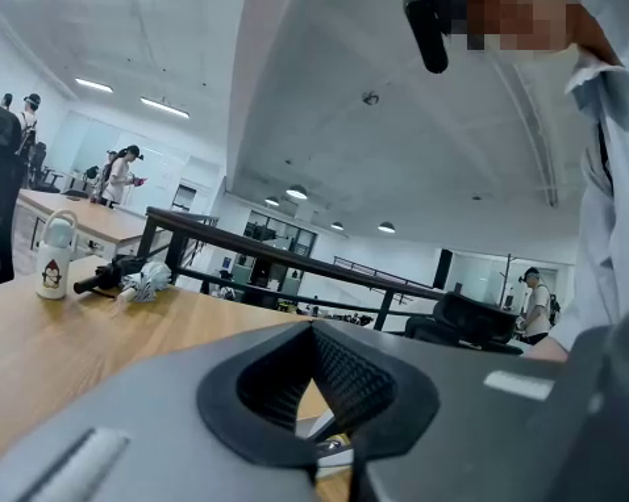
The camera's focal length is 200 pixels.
### what depth is the folded umbrella at (132, 277) at
Approximately 1.5 feet.

### How far back from the lens is the spot at (442, 134)?
Approximately 8.9 feet.

### Find the depth of the spot at (242, 78).
Approximately 3.8 feet.

